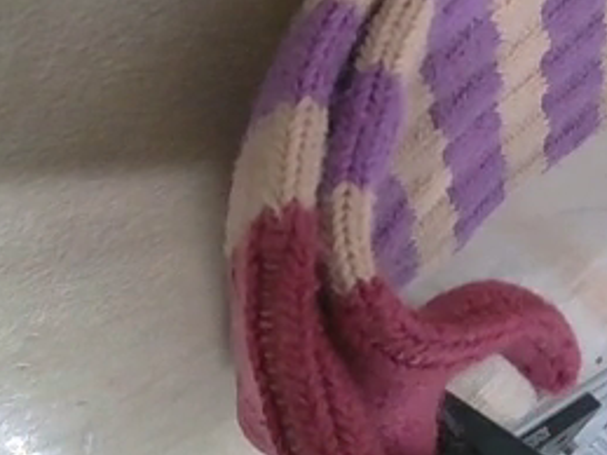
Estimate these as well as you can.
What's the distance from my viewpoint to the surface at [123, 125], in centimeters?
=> 9.6 centimeters
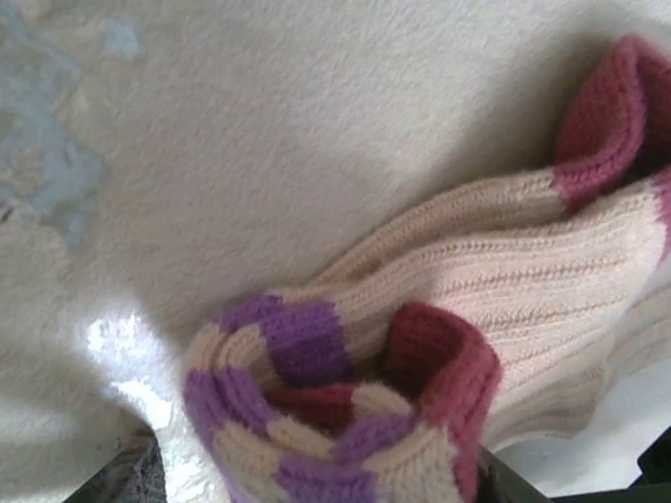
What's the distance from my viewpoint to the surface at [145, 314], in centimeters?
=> 8.0 centimeters
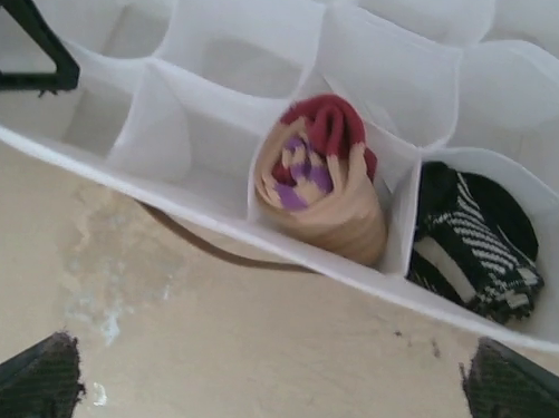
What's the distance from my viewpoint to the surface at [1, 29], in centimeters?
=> 21.5 centimeters
